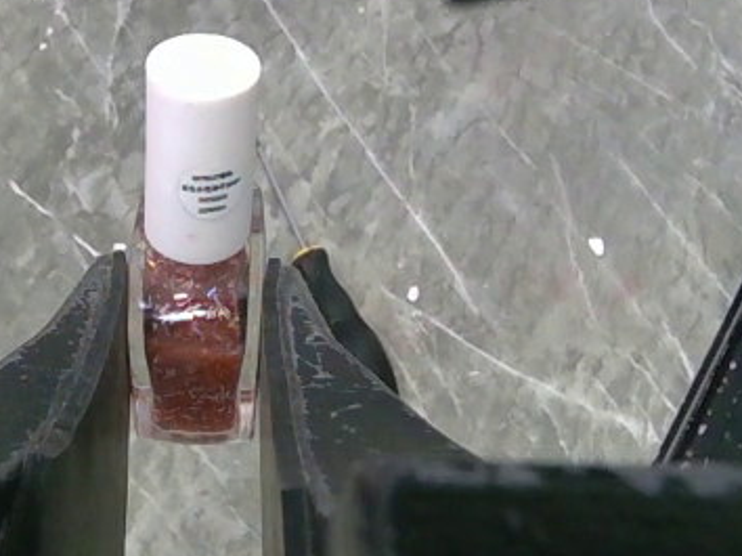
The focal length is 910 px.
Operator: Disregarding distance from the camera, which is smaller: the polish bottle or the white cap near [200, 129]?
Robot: white cap
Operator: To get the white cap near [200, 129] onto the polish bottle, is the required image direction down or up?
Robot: down
